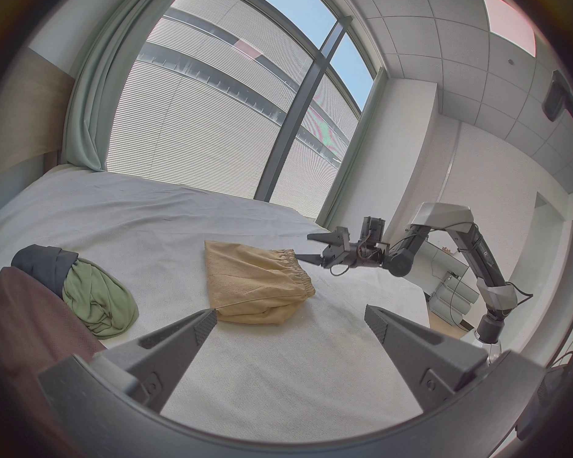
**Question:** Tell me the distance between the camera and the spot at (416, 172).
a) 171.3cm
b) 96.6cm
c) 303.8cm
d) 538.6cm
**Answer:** a

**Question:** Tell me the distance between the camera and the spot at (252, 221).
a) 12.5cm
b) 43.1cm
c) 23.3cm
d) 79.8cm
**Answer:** d

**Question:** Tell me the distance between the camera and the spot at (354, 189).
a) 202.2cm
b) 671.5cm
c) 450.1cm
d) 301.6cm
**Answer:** a

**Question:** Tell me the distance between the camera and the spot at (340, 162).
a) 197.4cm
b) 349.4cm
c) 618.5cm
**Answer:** a

